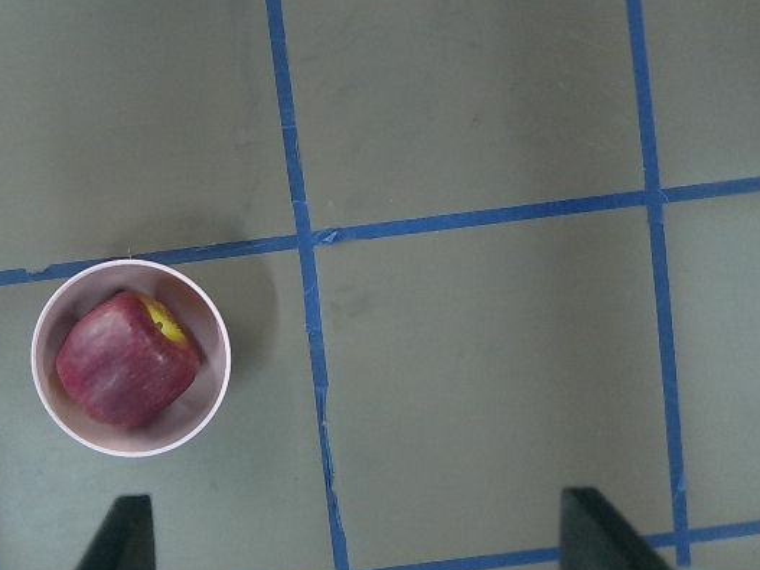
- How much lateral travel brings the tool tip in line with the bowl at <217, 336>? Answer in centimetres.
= left by 7.0
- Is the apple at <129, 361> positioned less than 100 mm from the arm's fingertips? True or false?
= False
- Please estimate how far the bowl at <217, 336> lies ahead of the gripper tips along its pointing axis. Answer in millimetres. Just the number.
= 273
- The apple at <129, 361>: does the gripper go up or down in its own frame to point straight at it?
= down
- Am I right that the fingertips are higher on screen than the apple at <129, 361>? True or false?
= False
